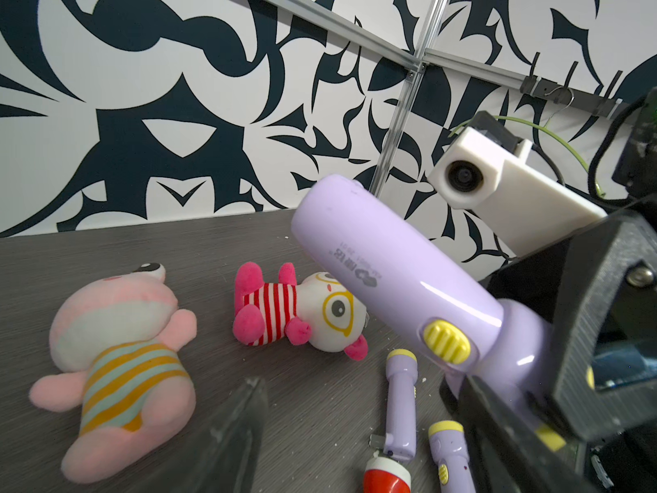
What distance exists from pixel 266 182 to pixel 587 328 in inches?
26.89

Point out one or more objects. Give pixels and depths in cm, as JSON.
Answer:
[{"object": "ribbed yellow switch", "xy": [448, 341], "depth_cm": 9.4}, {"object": "flashlight", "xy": [405, 277], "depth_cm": 9.8}]

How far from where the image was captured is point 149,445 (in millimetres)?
262

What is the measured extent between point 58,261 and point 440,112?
88.0 cm

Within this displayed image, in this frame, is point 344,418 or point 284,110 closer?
point 344,418

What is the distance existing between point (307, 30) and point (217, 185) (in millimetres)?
357

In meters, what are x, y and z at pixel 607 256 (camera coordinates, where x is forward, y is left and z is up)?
(0.090, -0.103, -0.003)

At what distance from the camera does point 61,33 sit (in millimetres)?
391

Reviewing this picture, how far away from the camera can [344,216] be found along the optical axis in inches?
4.13

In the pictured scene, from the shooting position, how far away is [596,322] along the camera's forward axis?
8.2 cm

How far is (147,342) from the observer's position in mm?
303

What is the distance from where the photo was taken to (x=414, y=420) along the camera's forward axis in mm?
335

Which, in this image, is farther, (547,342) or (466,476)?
(466,476)

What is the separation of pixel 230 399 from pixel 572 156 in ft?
2.563

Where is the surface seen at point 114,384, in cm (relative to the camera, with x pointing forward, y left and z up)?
(26.5, 18.3, -11.1)

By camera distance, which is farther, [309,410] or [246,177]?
[246,177]

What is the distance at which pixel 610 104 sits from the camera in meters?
0.482

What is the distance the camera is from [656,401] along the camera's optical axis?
0.076m
